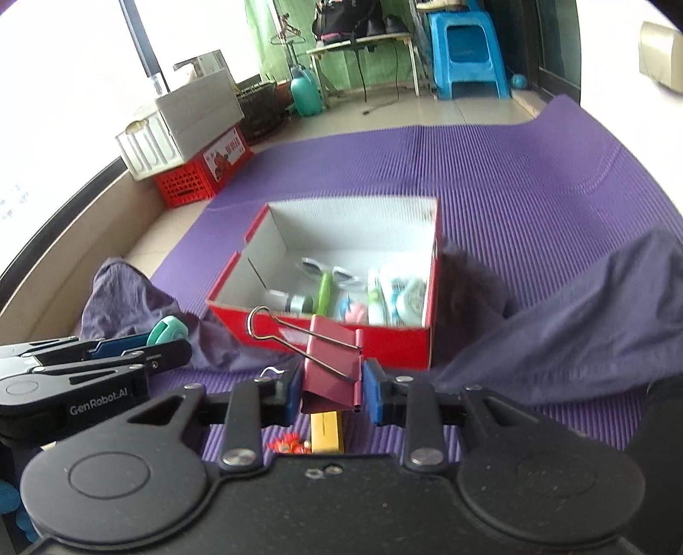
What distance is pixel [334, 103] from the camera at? 146 cm.
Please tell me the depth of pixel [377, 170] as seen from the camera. 78 cm.
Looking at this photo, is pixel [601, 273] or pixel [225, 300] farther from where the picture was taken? Pixel [225, 300].
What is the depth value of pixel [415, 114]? 109 cm.
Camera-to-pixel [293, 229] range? 54 cm.
